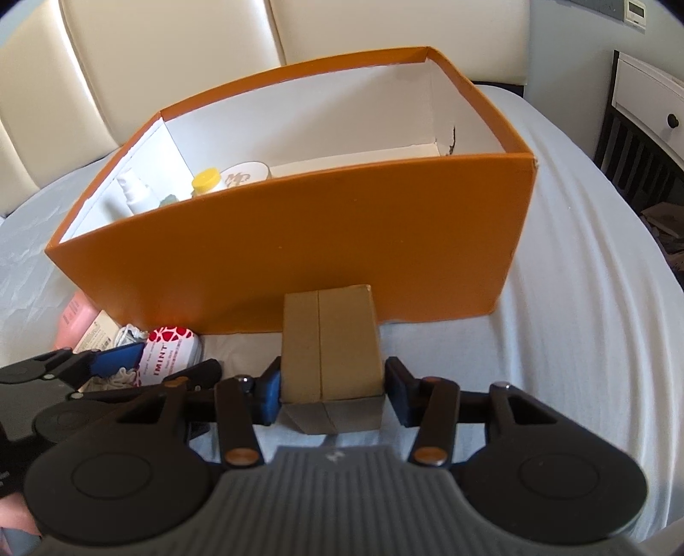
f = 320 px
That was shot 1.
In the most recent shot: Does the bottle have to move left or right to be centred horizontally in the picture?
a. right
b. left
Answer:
a.
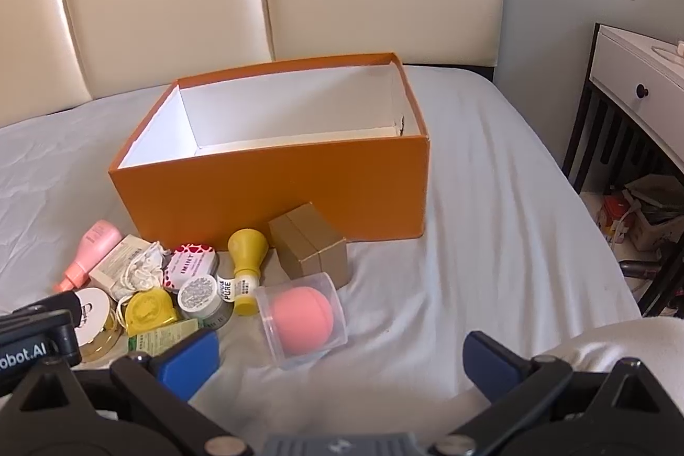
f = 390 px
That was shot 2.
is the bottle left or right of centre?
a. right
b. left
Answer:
b.
